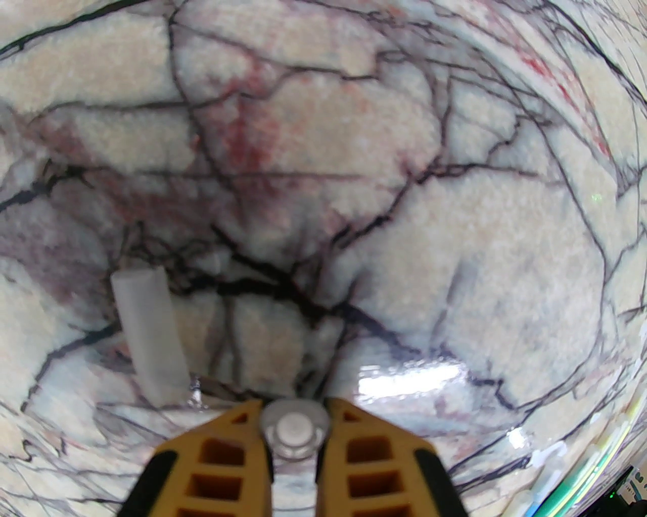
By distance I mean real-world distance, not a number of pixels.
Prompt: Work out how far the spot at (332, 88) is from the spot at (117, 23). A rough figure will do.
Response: Around 70 millimeters.

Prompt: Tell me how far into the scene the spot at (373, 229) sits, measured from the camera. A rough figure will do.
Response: Around 89 millimeters.

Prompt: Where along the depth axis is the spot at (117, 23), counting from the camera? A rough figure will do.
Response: Around 74 millimeters.

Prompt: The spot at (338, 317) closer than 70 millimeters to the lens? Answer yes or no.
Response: No.

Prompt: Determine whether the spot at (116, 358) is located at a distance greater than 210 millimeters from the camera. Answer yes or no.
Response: No.

